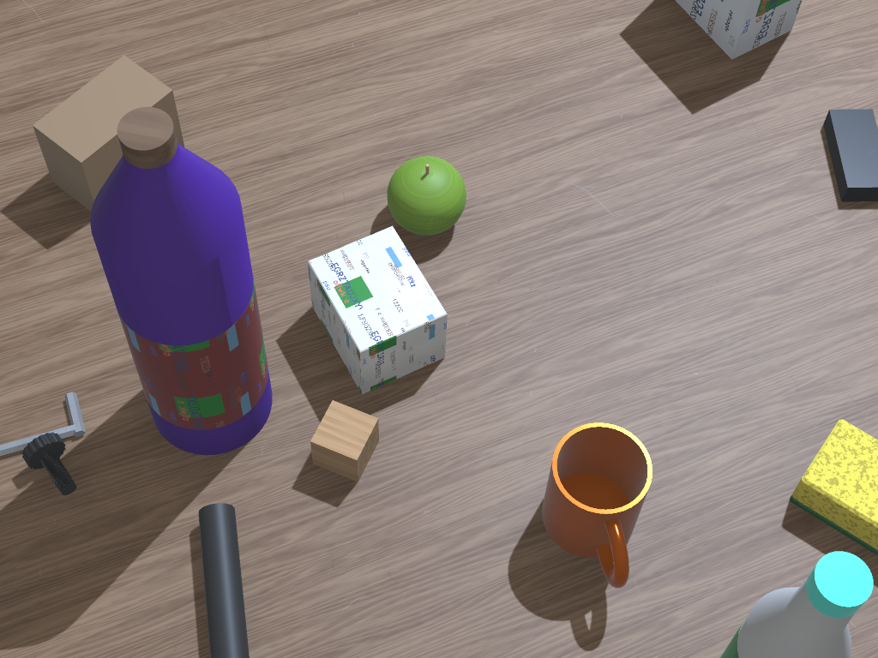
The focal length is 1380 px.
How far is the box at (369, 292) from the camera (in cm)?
101.3
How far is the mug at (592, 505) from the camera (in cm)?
97.4
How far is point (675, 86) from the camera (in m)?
1.175
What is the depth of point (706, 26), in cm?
120.3
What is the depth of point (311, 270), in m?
0.999
